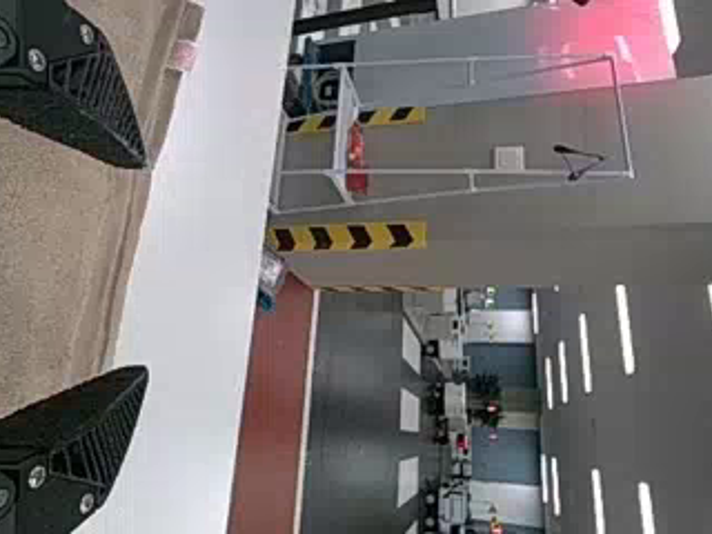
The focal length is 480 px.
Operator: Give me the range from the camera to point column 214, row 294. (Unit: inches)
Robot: ~16.3 inches
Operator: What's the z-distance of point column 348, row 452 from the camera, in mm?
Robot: ~3896 millimeters
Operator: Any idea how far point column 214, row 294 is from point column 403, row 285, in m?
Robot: ~2.477 meters
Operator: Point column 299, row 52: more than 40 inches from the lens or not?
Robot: yes
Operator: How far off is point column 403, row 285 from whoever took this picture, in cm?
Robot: ~285.8 centimeters
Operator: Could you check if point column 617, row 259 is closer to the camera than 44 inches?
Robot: no
